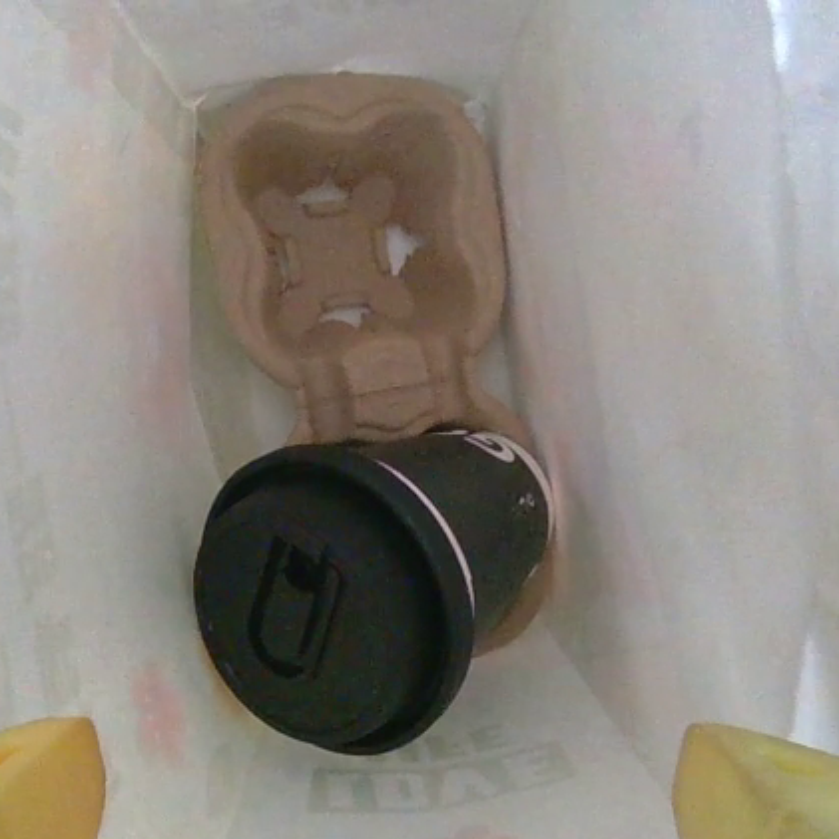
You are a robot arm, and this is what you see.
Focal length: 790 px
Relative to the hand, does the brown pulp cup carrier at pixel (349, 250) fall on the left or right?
left

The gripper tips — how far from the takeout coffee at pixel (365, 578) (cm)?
10.1cm

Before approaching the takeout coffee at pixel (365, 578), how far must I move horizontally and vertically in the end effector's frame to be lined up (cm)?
left by 0.6cm and down by 3.7cm

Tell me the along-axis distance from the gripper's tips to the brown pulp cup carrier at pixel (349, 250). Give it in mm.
225mm

